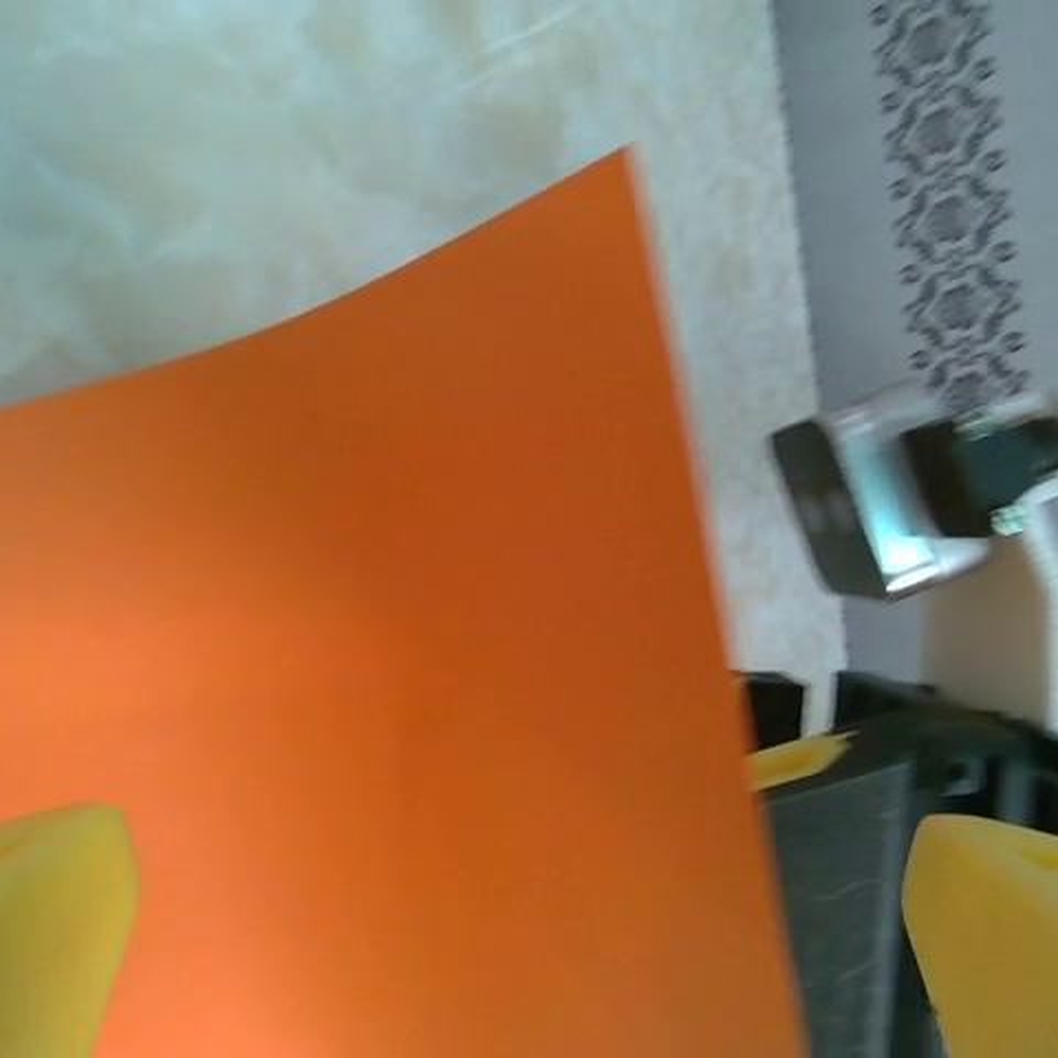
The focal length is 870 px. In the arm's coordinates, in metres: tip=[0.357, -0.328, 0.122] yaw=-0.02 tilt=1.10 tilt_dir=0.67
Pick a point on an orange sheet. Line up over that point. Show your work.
Orange sheet: pixel (217, 644)
Spot straight below the gripper: (40, 780)
Gap right in the picture ≈ 0.026 m
Gap up in the picture ≈ 0.025 m
Picture right, in the arm's axes = (cos(yaw), sin(yaw)) = (cos(-0.02), sin(-0.02)) = (1.000, -0.020)
Picture up, in the arm's axes = (-sin(yaw), cos(yaw)) = (0.020, 1.000)
Move = gap right × picture right + gap up × picture up = 0.026 × (1.000, -0.020) + 0.025 × (0.020, 1.000) = (0.026, 0.024) m
Target = tip + move = (0.357, -0.328) + (0.026, 0.024) = (0.383, -0.304) m
Distance to move = √(0.026² + 0.024²) = 0.035 m
Already lined up (within 0.02 m)? 0.035 ≥ 0.02, so no
